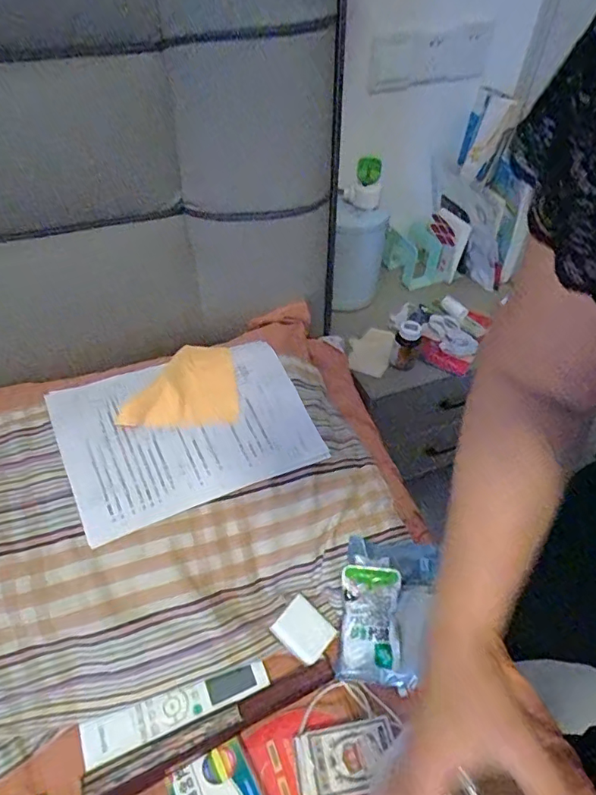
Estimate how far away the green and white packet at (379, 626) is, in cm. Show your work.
Endpoints: (381, 565), (377, 685)
Actual size ≈ 13.8 cm
Size in the image = √((381 − 377)² + (685 − 565)²) = 120 px
Focal length ≈ 510 px
Depth = focal length × actual size / size in the image = 510 × 13.8 / 120 = 58.6 cm
